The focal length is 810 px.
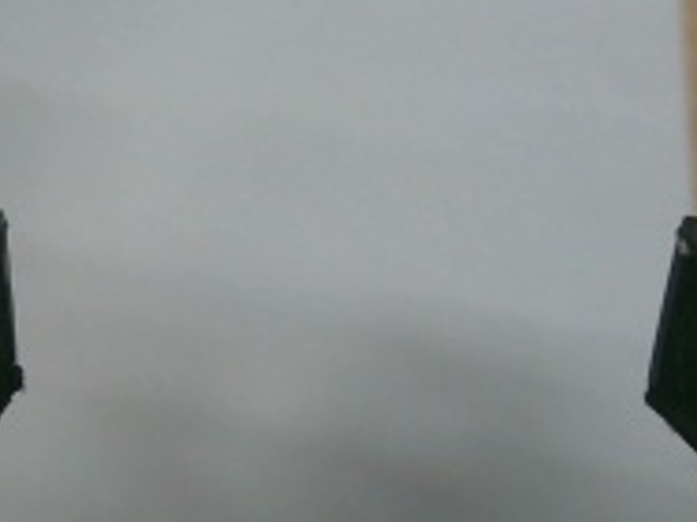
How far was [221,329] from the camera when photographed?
17.7 centimetres

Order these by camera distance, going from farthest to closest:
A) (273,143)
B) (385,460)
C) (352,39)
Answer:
(352,39)
(273,143)
(385,460)

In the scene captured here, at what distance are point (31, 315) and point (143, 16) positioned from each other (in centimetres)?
10.4

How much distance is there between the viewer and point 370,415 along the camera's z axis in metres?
0.169

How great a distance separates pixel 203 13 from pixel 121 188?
6.9 cm

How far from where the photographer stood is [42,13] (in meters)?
0.233

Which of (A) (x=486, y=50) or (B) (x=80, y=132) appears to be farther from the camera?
(A) (x=486, y=50)

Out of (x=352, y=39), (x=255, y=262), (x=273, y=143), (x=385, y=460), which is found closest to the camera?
(x=385, y=460)

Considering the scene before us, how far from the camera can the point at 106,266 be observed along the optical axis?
0.184 meters

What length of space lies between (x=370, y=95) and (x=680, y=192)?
8.1cm

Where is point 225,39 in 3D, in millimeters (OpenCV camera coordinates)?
(-36, -65, 230)

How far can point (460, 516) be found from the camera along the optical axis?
16.0 cm

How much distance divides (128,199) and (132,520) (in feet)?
0.258

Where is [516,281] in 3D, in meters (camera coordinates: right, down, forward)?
(0.037, 0.004, 0.191)

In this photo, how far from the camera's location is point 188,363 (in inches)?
6.77

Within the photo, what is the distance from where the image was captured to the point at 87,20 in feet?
0.761

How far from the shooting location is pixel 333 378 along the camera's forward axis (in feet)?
0.568

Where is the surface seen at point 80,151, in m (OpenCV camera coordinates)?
(-0.070, -0.029, 0.203)

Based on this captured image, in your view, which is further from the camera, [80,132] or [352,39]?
[352,39]

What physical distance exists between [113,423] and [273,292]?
0.045 metres

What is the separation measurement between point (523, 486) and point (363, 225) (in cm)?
6.8

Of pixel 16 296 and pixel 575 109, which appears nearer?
pixel 16 296

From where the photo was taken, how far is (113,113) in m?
0.211
